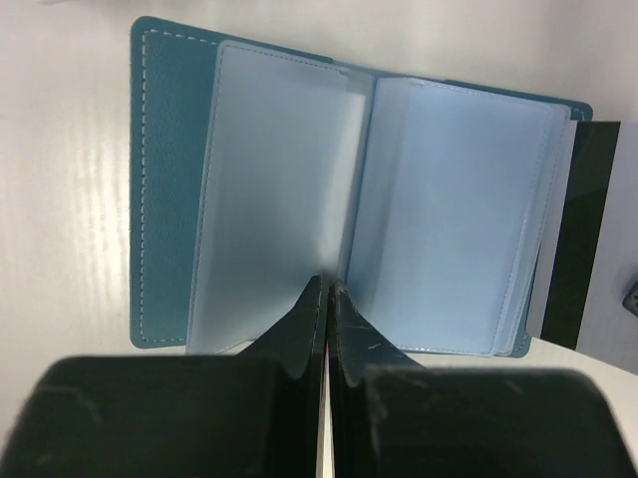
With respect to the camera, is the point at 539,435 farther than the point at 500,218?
No

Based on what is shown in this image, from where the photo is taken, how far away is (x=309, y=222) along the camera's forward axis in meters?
0.14

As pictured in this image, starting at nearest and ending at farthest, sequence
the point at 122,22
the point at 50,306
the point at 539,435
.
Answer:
the point at 539,435, the point at 122,22, the point at 50,306

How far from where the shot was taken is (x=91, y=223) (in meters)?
0.14

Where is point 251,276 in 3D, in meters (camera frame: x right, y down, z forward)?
(-0.025, 0.013, 0.135)

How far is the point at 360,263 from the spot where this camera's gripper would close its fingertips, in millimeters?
17

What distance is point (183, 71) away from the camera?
127mm

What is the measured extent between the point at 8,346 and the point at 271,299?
107mm

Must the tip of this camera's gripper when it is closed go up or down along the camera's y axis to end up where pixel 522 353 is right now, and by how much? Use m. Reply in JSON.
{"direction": "down", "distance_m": 0.029}

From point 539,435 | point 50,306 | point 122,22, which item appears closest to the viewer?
point 539,435

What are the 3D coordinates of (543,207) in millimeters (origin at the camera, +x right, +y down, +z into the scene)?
(81, -12, 143)

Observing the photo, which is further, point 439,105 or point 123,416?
point 439,105

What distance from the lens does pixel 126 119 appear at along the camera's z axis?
5.27 inches

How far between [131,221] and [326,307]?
7.8 centimetres

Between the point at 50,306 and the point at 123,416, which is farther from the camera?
the point at 50,306

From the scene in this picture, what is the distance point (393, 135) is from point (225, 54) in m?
0.06

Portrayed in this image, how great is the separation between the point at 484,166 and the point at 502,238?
0.03m

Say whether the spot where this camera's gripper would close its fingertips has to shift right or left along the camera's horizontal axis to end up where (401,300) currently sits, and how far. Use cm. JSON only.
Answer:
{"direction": "right", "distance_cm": 2.8}

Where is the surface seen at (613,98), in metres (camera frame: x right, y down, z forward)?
(0.108, -0.053, 0.144)

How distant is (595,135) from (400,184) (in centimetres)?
7.0

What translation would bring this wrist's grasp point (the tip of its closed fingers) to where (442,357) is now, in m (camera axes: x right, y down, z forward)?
(0.047, 0.029, 0.010)

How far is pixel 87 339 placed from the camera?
15.1cm

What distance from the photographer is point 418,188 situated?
0.14 metres

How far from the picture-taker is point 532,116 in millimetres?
134

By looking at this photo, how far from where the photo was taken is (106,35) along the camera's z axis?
5.02 inches

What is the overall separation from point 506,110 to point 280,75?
0.254 feet

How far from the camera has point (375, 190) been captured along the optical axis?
13.9 centimetres
